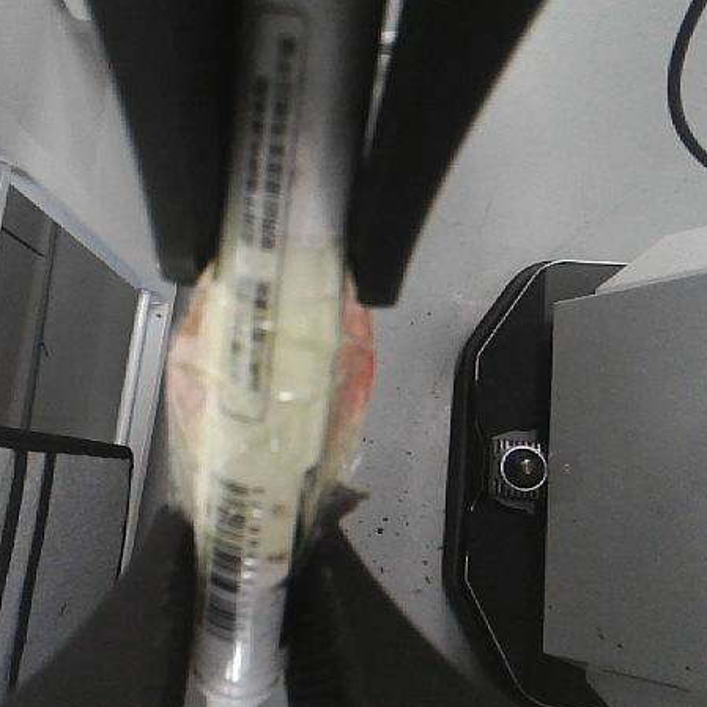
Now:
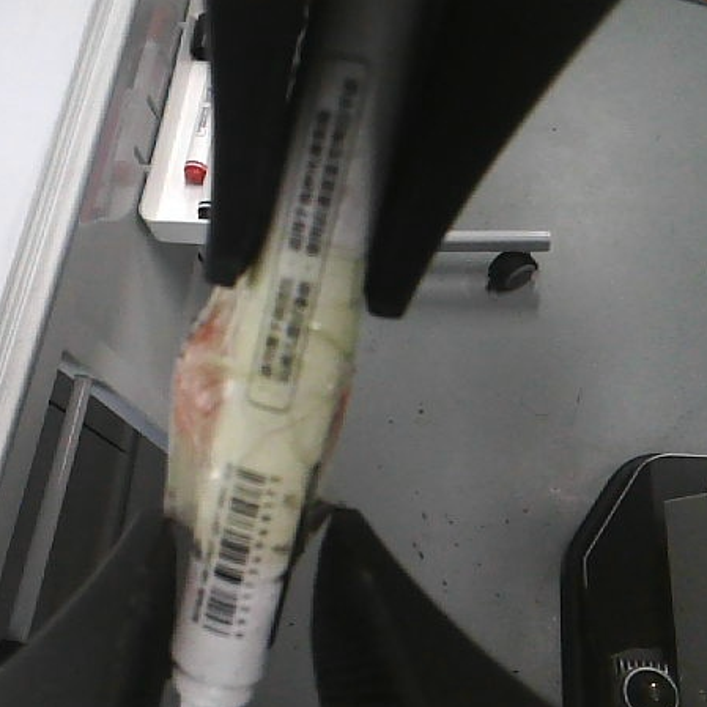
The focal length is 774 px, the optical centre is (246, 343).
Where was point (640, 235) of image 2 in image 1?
[564, 42]
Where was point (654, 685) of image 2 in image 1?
[527, 461]
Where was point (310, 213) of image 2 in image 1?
moved
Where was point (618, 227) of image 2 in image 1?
[544, 32]
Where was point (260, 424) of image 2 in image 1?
moved
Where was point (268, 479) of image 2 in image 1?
moved
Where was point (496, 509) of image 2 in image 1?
[403, 312]
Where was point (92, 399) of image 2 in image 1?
[11, 189]
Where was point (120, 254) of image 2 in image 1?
[34, 29]
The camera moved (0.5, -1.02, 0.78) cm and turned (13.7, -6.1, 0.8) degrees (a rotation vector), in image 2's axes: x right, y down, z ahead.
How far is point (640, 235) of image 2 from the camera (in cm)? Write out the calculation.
Same point in image 1: (564, 42)
Lens distortion: small
With the camera's turn undone = (564, 42) rotated by (-13.7, 6.1, -0.8) degrees = (638, 226)
Shift in y = 226 - 235 = -9 px, too small to triangulate
Depth by eye ≈ 113.8 cm
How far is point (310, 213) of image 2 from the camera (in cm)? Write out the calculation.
Same point in image 1: it moved, so can't triangulate
Depth by eye ≈ 9.4 cm
